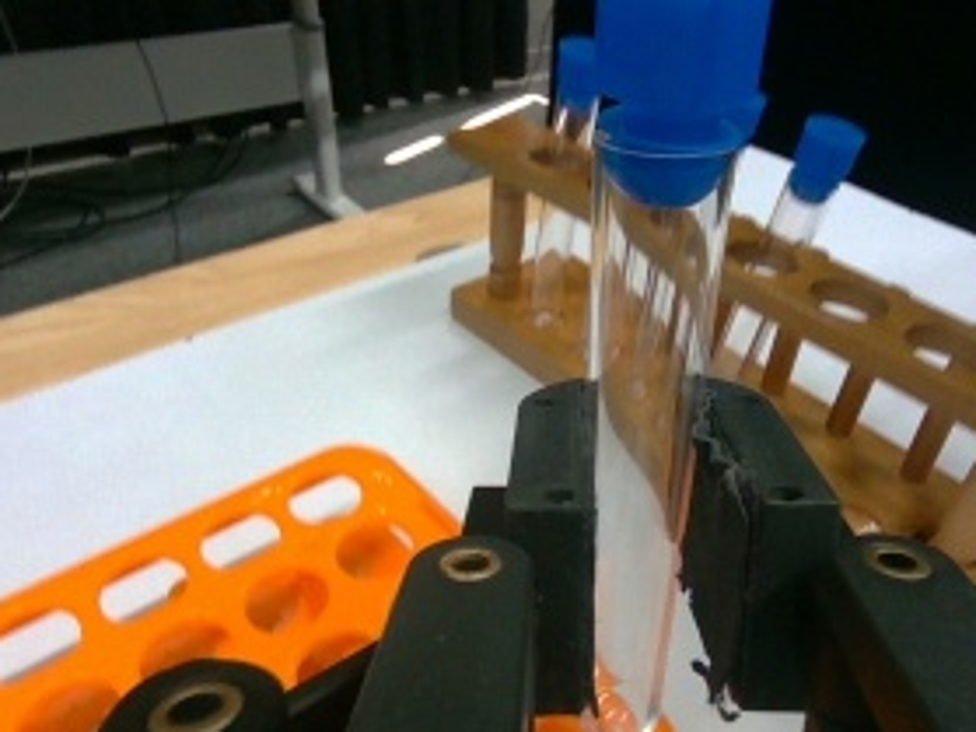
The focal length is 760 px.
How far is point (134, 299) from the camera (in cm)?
37.5
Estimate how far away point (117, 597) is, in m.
0.193
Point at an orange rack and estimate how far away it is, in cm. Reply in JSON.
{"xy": [260, 583], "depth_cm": 17.1}
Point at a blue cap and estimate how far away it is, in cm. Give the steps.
Location: (830, 141)
Opposite edges: (801, 198), (840, 120)
Apparent size = √((840 - 801)² + (198 - 120)²) = 87 px
Physical size ≈ 2.2 cm
Depth = focal length · physical size / apparent size = 760 · 2.2 / 87 = 19.2 cm
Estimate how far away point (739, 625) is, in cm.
7.9
